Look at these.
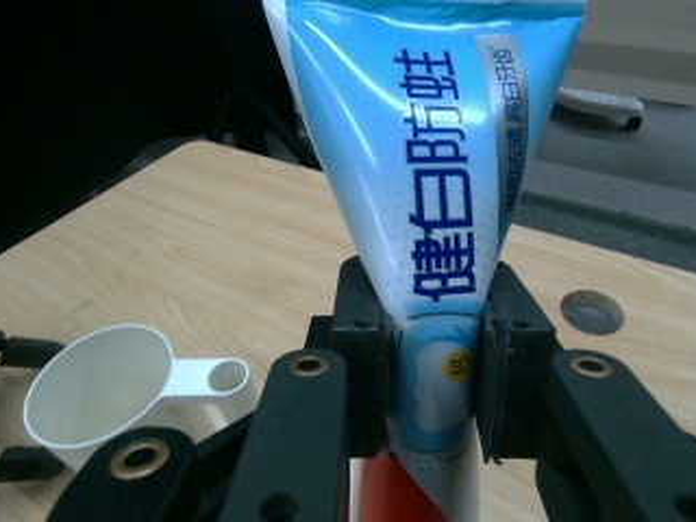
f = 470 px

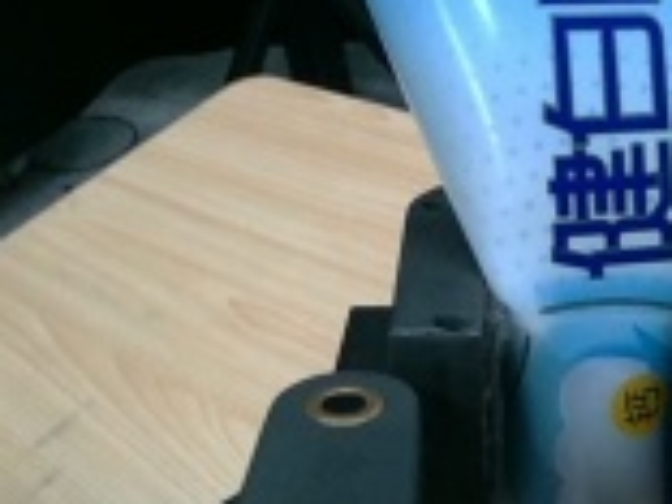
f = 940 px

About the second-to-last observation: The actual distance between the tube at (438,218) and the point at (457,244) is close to 0.6 cm.
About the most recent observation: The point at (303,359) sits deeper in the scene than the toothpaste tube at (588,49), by 36.5 cm.
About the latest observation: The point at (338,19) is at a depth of 163.1 cm.
